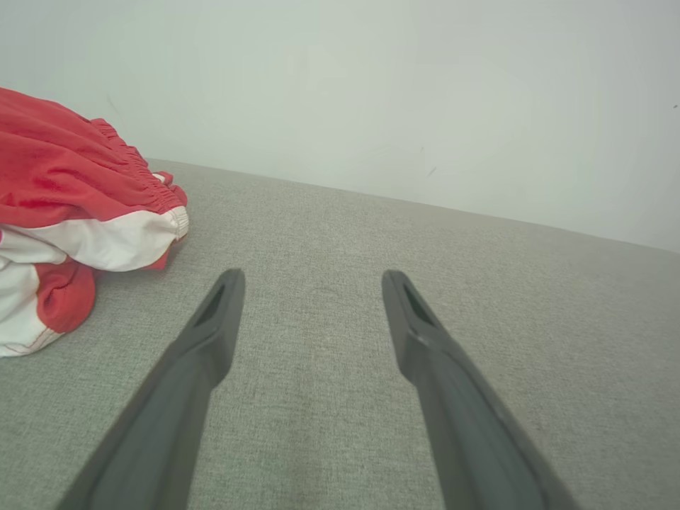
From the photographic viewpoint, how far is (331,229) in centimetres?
34.8

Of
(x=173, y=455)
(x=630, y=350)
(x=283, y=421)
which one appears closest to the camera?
(x=173, y=455)

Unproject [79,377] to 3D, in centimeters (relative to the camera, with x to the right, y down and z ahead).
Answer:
(-14.6, 6.9, 17.0)

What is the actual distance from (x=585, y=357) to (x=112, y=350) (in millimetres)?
336

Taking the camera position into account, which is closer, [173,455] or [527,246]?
[173,455]

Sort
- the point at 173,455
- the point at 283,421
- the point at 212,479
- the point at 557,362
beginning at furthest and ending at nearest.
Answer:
the point at 557,362
the point at 283,421
the point at 212,479
the point at 173,455

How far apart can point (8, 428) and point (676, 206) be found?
3.461 feet

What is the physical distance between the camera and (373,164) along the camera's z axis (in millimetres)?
653

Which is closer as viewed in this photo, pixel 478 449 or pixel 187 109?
pixel 478 449

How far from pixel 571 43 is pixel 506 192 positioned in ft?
0.83

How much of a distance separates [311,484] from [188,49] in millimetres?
622

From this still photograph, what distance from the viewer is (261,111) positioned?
23.13 inches

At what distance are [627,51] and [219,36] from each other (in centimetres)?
65.8

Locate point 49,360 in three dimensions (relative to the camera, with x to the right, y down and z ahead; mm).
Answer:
(-167, 61, 173)

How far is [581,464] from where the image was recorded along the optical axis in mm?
205

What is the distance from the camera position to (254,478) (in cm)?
15.8

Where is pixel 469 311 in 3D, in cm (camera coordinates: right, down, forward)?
(10.3, 4.6, 28.5)

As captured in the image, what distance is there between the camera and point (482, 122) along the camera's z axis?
2.070 feet

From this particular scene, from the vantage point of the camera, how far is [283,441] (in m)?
0.17

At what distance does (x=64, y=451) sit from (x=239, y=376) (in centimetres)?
9.3

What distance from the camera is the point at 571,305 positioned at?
0.33m

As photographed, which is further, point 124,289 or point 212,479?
point 124,289

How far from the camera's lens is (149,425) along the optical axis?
56 millimetres
